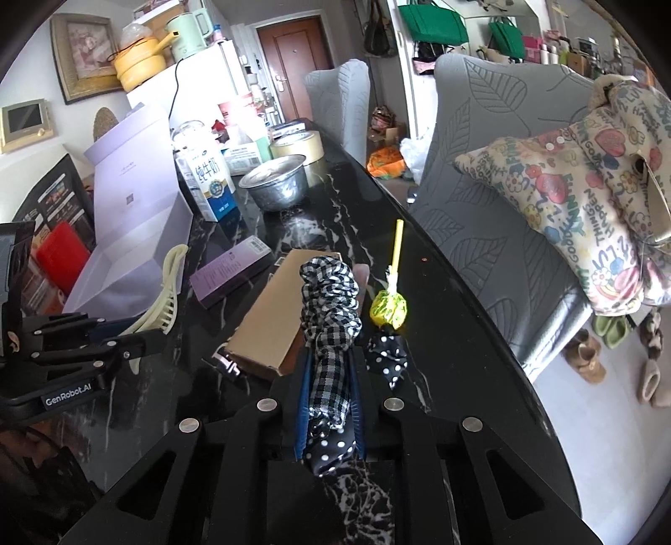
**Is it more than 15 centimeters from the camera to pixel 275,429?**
No

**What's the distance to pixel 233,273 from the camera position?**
24.3 centimeters

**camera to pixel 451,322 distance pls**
17.7 centimeters

